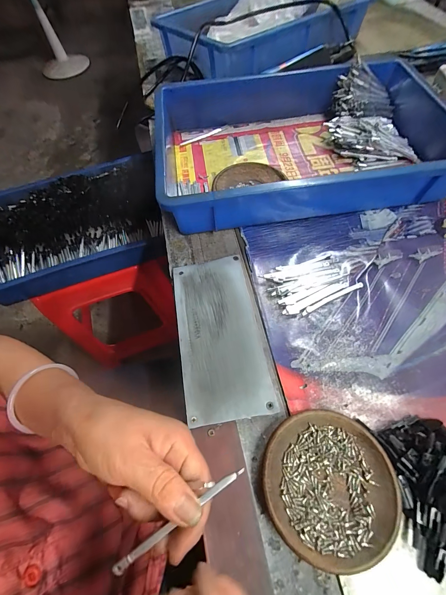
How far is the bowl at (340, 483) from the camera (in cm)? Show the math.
Opposite edges: (333, 410), (333, 575)
Real size across the view ~ 15.0 cm
Size in the image = 575 - 410 = 165 px
Focal length ~ 260 px
Depth = focal length * real size / size in the image = 260 * 15.0 / 165 = 23.6 cm
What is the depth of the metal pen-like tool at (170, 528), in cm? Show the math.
Opposite edges: (113, 574), (241, 468)
Real size across the view ~ 11.1 cm
Size in the image = sqrt((241 - 113)**2 + (574 - 468)**2) = 166 px
Depth = focal length * real size / size in the image = 260 * 11.1 / 166 = 17.4 cm
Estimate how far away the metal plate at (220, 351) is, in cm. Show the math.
Opposite edges: (210, 260), (237, 421)
Real size across the view ~ 19.5 cm
Size in the image = sqrt((237 - 210)**2 + (421 - 260)**2) = 163 px
Depth = focal length * real size / size in the image = 260 * 19.5 / 163 = 31.1 cm
